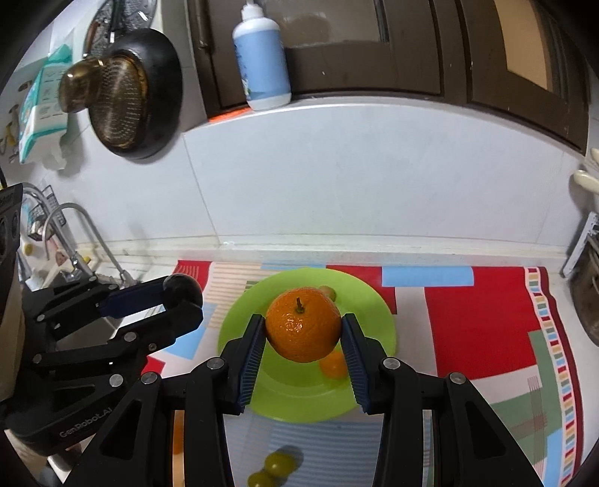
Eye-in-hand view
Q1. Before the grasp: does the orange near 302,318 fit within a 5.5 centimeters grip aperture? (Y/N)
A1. Y

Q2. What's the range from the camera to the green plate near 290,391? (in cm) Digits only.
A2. 22

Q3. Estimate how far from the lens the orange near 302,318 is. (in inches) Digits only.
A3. 4

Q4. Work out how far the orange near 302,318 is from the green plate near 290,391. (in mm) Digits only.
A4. 167

